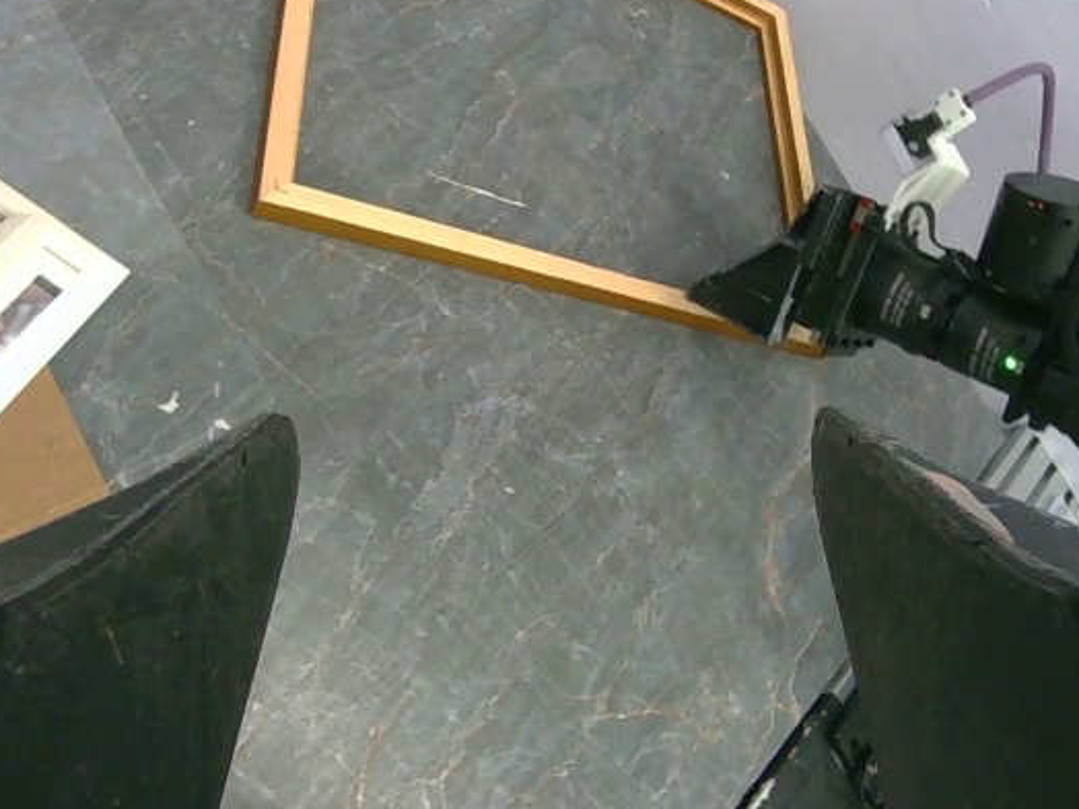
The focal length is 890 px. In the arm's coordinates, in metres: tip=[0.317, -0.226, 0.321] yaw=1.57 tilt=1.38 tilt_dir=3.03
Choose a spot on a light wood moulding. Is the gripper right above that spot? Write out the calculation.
Light wood moulding: pixel (289, 202)
Spot straight below the gripper: (193, 634)
Offset right in the picture ≈ 0.008 m
Offset up in the picture ≈ 0.213 m
Picture right, in the arm's axes = (cos(yaw), sin(yaw)) = (cos(1.57), sin(1.57)) = (0.001, 1.000)
Picture up, in the arm's axes = (-sin(yaw), cos(yaw)) = (-1.000, 0.001)
Move = offset right * picture right + offset up * picture up = 0.008 * (0.001, 1.000) + 0.213 * (-1.000, 0.001) = (-0.213, 0.008) m
Target = tip + move = (0.317, -0.226) + (-0.213, 0.008) = (0.104, -0.218) m
Distance to move = sqrt((-0.213)^2 + 0.008^2) = 0.213 m
Lined up (within 0.02 m)? 0.213 >= 0.02, so no
